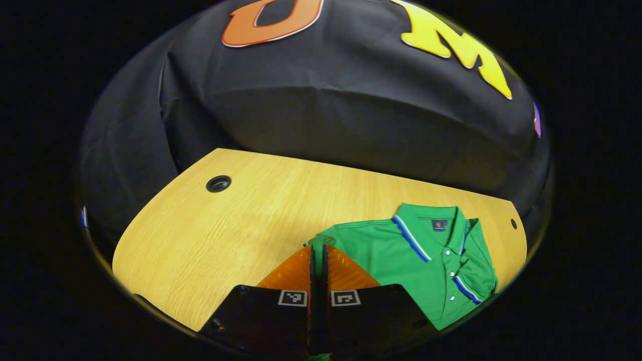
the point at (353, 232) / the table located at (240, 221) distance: 6 in
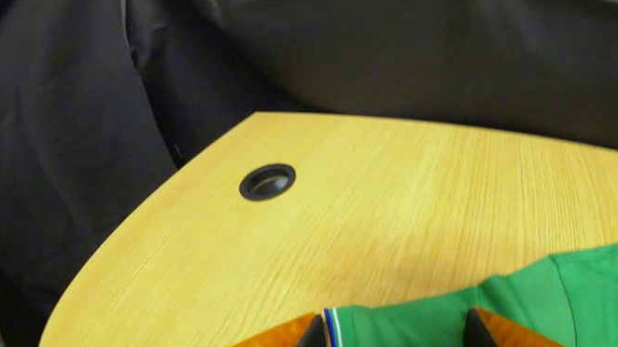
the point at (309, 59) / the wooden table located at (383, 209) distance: 9 in
